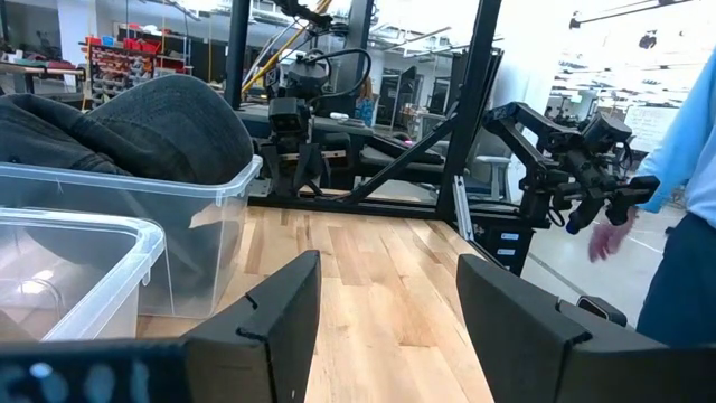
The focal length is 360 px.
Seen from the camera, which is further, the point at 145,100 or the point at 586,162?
the point at 586,162

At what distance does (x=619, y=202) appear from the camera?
670 mm

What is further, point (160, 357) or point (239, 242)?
point (239, 242)

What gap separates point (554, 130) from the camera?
0.751 meters

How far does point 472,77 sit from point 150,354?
2.549 ft

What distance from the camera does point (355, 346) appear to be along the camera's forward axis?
14.59 inches

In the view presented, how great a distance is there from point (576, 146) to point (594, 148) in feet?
0.106

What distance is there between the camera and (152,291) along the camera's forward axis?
359mm

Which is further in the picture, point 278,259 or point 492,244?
point 492,244

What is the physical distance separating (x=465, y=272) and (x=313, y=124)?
0.533 m

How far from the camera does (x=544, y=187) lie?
767mm

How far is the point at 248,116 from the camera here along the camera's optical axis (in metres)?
0.648

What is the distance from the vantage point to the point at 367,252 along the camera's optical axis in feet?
1.942

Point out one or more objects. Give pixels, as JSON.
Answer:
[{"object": "person", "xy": [702, 188]}, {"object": "dark hat", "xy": [147, 133]}]

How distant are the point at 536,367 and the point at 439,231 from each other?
67.9cm

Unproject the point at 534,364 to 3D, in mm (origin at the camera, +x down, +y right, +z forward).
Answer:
(31, 33, 69)

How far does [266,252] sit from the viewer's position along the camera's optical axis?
53.9 centimetres

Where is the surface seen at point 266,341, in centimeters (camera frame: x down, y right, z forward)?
(2.3, -1.6, 6.1)
